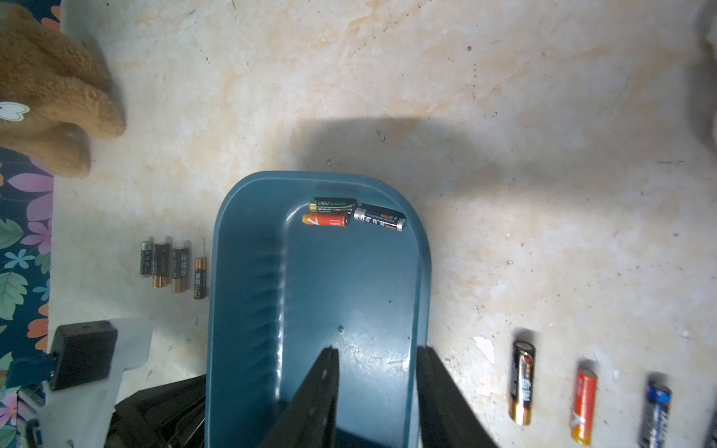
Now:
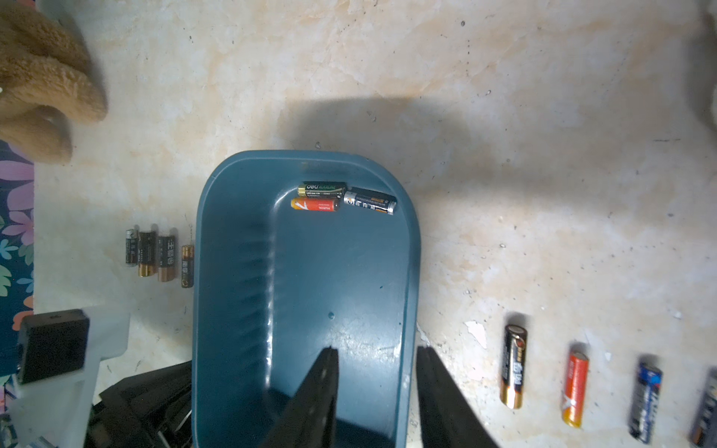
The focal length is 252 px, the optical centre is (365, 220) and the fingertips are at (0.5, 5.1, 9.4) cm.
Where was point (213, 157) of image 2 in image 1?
[227, 173]
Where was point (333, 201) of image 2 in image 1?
[343, 216]
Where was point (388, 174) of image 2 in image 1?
[397, 194]
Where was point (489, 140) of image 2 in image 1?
[495, 160]
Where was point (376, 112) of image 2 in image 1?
[385, 132]
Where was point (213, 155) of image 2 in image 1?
[227, 170]
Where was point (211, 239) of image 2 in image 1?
[226, 253]
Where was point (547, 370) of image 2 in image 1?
[556, 386]
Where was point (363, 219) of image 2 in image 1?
[373, 235]
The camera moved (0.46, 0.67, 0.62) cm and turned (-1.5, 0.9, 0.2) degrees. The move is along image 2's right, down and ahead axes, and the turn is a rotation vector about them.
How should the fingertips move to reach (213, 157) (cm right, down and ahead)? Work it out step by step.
Same point in image 1: (227, 173)
Lens distortion: small
With the camera's turn undone = (227, 173) rotated by (1.5, -0.9, -0.2) degrees = (221, 166)
Disparity in y = 166 - 157 = 9 px, too small to triangulate
Estimated depth ≈ 26.2 cm
Right of the camera ≈ -15.8 cm
Down from the camera ≈ -6.1 cm
From the fingertips = (right, down, depth) - fingertips = (-15.8, -6.1, 26.2) - (0.5, 5.1, 9.4) = (-16.3, -11.2, 16.8) cm
Would closing now pinch that exact spot? no
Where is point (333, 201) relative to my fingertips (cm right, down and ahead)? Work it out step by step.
Same point in image 1: (343, 216)
Lens distortion: small
With the camera's turn undone = (343, 216) rotated by (1.5, -0.9, -0.2) degrees = (339, 209)
Disparity in y = 209 - 201 = 8 px, too small to triangulate
Estimated depth ≈ 20.6 cm
Right of the camera = (x - centre x) * depth / focal length = (333 - 365) * 20.6 / 252 = -2.6 cm
Down from the camera = (y - centre y) * depth / focal length = (201 - 220) * 20.6 / 252 = -1.6 cm
From the fingertips = (right, down, depth) - fingertips = (-2.6, -1.6, 20.6) - (0.5, 5.1, 9.4) = (-3.1, -6.7, 11.2) cm
Would closing now pinch that exact spot? no
